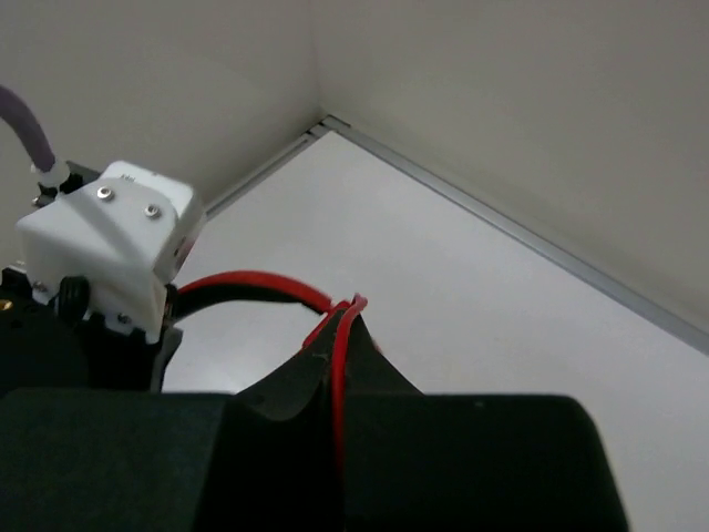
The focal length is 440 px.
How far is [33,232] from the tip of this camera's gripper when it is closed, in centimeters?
12.1

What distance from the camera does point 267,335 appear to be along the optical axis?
0.52m

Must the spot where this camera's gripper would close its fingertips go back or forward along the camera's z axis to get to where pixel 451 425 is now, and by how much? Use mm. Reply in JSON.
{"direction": "back", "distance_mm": 117}

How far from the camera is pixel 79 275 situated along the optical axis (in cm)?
16.9

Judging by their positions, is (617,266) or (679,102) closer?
(679,102)

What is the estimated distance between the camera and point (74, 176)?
0.551ft

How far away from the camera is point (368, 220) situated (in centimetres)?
61.0

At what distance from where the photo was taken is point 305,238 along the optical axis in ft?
1.95

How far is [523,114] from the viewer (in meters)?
0.49

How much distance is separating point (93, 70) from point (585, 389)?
24.49 inches

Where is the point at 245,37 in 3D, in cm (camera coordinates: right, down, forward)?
(-15.2, -28.8, 55.1)

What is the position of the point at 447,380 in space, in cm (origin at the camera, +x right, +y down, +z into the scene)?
(9.2, 13.2, 48.6)

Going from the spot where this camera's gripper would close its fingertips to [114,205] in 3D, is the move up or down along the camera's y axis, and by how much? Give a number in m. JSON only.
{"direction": "up", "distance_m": 0.041}

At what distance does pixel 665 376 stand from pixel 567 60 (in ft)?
1.18

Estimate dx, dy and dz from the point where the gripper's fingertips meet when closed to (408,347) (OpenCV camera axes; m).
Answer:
(0.057, 0.079, 0.358)

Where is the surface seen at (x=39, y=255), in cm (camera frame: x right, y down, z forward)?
(-12.6, -0.3, 16.7)

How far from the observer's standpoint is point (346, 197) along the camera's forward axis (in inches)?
24.91

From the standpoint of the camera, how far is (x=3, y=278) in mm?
189

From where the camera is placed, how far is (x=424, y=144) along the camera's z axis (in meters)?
0.63

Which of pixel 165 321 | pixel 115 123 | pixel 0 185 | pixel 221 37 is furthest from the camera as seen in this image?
pixel 221 37

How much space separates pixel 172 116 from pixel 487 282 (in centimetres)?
44.7

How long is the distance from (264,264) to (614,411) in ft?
1.46

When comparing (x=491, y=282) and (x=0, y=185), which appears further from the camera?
(x=491, y=282)

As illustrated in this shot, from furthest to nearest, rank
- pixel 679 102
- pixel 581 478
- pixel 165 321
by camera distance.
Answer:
pixel 679 102 > pixel 165 321 > pixel 581 478

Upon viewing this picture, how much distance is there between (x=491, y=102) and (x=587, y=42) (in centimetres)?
12.8

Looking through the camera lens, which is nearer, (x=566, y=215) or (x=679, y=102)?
(x=679, y=102)

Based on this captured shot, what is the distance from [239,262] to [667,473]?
53.4 cm
